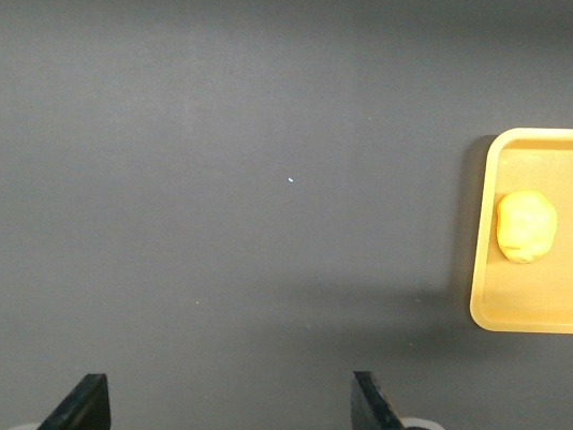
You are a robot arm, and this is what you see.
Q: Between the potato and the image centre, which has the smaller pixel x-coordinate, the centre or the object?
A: the centre
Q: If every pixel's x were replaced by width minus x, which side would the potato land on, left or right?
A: left
